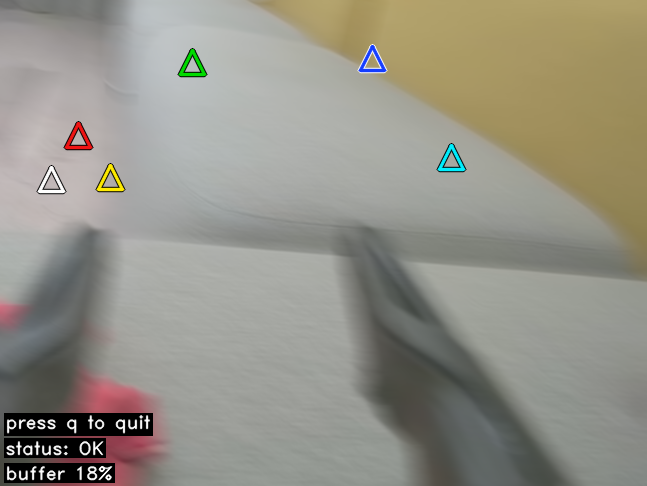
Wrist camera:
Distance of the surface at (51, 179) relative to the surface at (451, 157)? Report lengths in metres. 0.91 m
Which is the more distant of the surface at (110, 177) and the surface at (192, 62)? The surface at (110, 177)
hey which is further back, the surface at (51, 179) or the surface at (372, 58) The surface at (372, 58)
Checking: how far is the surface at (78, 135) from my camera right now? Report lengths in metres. 1.55 m
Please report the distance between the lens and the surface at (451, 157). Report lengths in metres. 0.78 m
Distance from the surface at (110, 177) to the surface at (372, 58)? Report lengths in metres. 0.74 m
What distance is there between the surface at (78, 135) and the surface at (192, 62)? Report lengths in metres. 0.68 m
